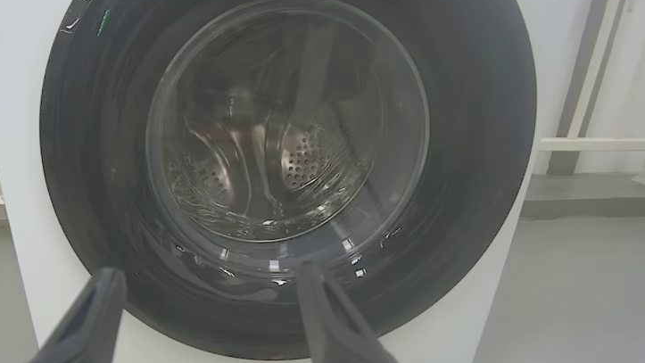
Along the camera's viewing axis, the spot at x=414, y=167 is 48cm out.
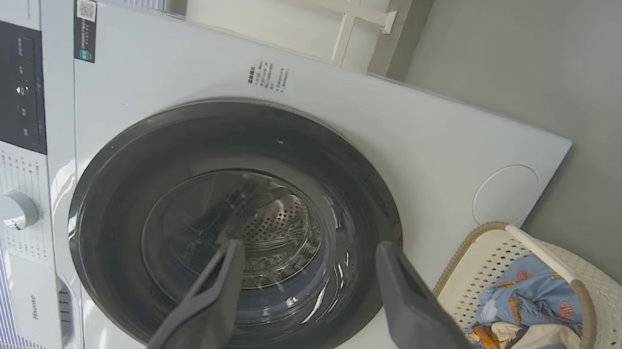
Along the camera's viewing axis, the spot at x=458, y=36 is 88cm out.
